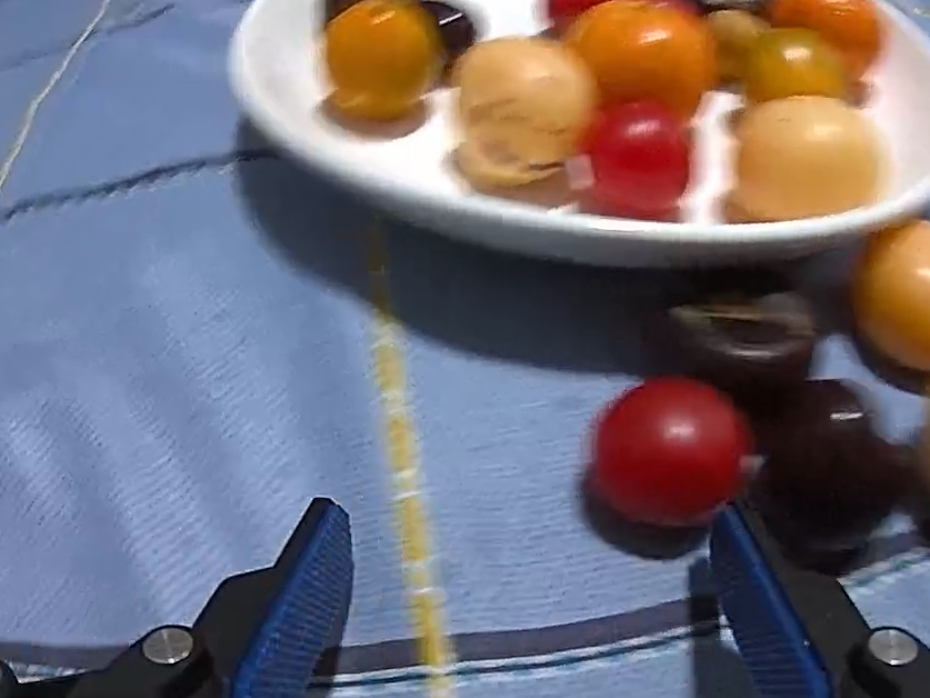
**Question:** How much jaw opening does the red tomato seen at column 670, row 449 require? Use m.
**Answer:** 0.029 metres

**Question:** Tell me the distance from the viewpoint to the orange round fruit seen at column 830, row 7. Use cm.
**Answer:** 20.4 centimetres

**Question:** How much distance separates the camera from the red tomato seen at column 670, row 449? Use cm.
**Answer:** 12.0 centimetres

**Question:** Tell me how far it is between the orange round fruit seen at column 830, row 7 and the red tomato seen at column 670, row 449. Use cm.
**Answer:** 18.0 centimetres

